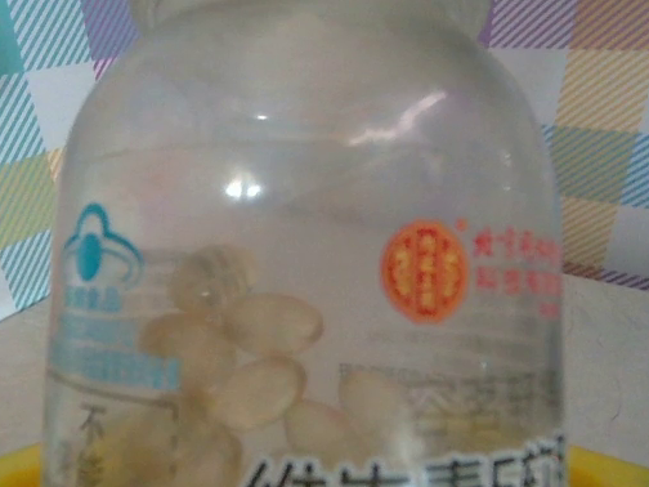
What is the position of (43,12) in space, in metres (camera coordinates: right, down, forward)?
(-0.306, -0.252, 0.527)

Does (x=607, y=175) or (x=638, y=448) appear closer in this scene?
(x=638, y=448)

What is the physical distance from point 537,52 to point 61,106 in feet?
1.85

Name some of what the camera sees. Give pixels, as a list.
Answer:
- clear bottle (309,258)
- pale oval pills (263,365)

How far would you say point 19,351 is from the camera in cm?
49.3

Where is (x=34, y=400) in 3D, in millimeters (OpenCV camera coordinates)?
(-259, 140, 431)

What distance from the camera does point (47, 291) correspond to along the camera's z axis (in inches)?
23.03

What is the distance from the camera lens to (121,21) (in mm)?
619

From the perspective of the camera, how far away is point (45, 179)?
0.56 m

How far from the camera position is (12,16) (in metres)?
0.50

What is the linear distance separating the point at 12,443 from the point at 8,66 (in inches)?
14.68

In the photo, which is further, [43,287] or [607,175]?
[607,175]

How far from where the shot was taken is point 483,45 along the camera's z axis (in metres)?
0.64

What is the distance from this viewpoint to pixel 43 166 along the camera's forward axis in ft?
1.82

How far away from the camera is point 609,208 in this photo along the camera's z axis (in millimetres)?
641

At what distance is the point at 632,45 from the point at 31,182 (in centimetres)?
68.1

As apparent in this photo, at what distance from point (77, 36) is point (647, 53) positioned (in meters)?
0.64
